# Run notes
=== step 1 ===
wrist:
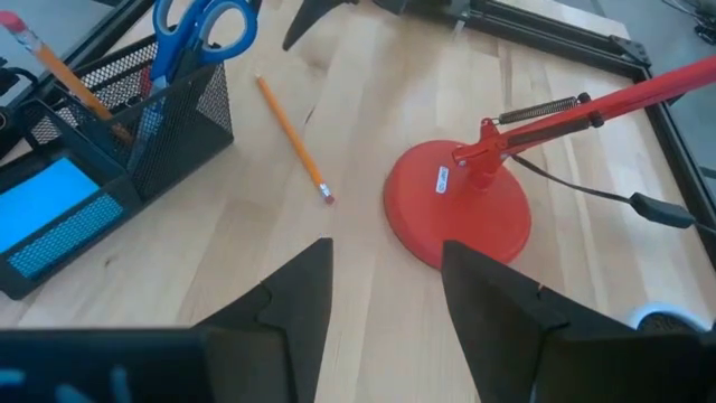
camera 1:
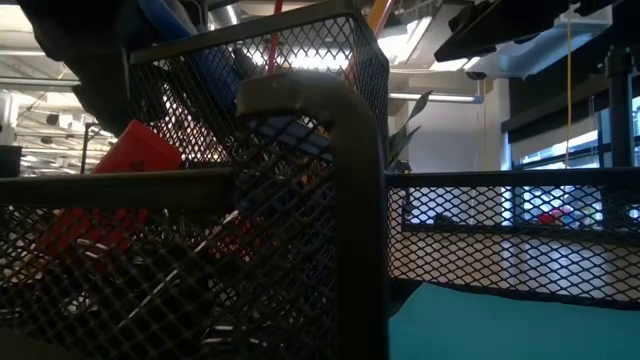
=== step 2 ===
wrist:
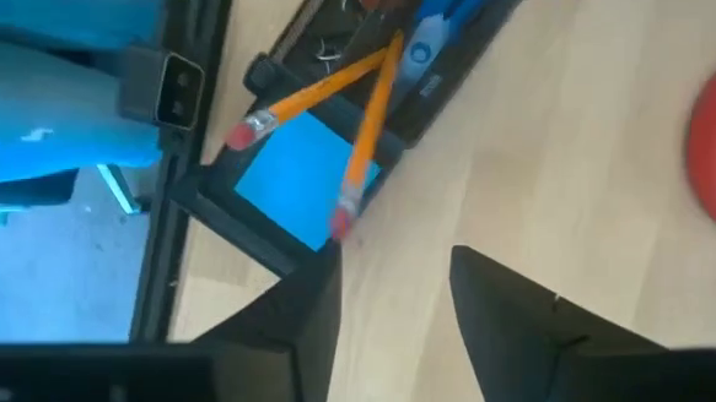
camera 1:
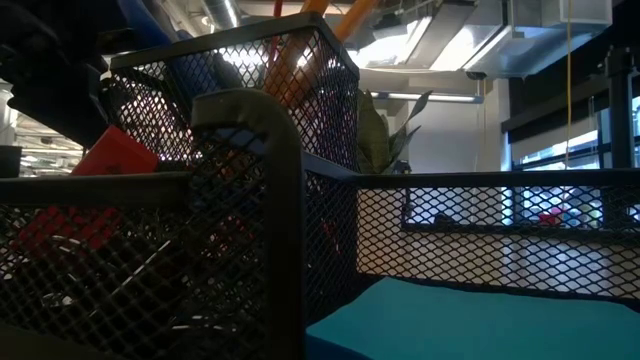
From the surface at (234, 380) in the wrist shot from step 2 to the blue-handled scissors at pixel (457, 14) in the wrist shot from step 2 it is 0.188 meters.
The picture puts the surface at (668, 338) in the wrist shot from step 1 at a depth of 0.038 meters.
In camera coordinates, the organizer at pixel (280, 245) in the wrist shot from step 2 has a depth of 0.278 meters.
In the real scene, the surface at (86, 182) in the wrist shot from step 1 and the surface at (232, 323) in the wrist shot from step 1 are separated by 0.313 meters, point to point.
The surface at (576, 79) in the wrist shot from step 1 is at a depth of 0.567 meters.
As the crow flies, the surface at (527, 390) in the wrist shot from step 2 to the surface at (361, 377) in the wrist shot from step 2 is 0.249 meters.
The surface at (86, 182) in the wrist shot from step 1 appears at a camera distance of 0.299 meters.
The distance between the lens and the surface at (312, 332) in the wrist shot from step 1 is 0.083 meters.
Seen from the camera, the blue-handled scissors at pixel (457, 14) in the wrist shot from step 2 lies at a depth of 0.185 meters.
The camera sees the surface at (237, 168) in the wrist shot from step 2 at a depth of 0.284 meters.
